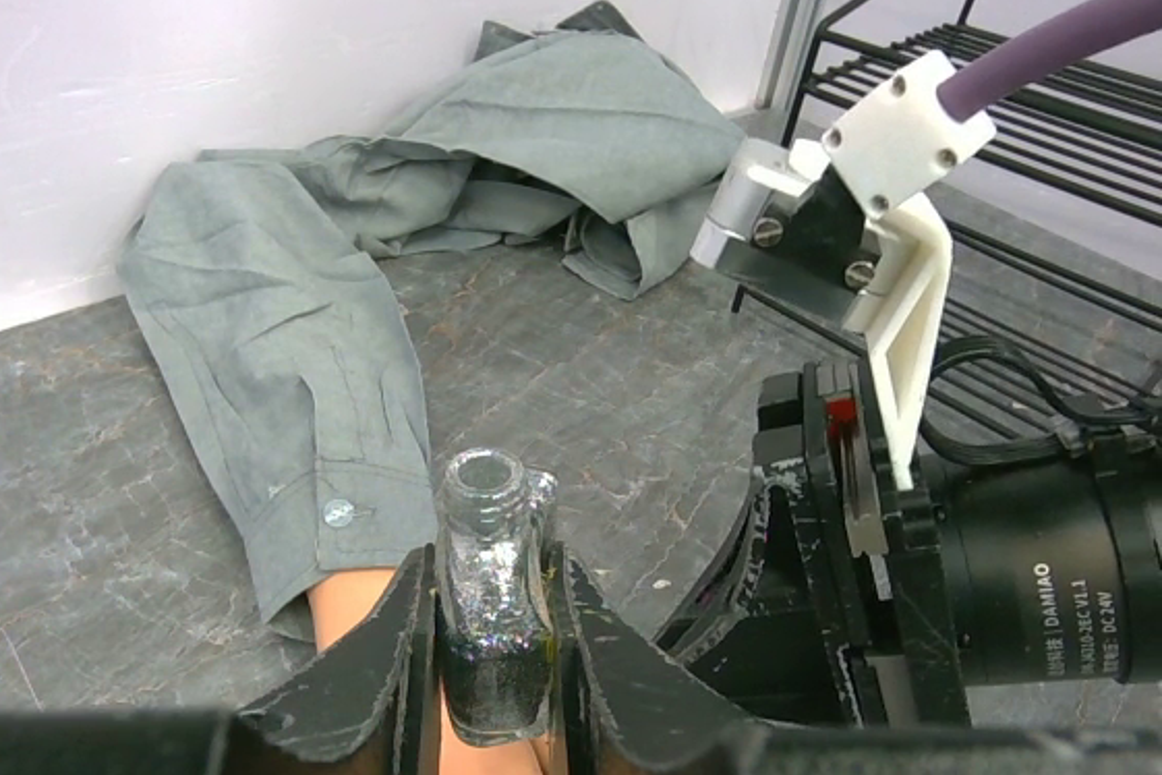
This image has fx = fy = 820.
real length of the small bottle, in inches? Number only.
2
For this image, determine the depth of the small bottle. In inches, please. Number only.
5
